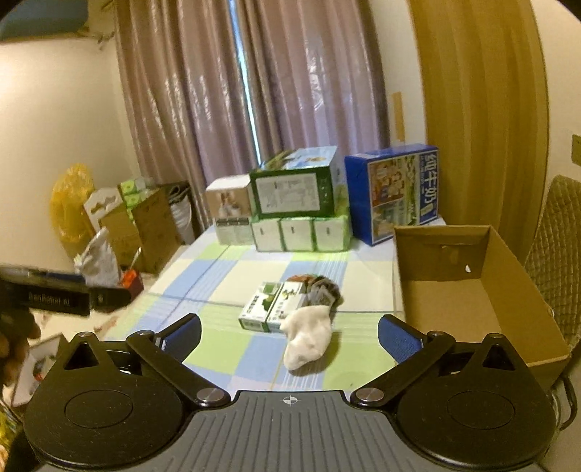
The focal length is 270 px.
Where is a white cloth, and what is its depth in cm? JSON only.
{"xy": [307, 326], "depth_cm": 40.3}
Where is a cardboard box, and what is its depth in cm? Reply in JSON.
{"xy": [392, 186], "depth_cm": 64.1}
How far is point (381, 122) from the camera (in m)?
1.385
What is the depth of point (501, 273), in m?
0.387
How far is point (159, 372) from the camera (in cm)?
6.3
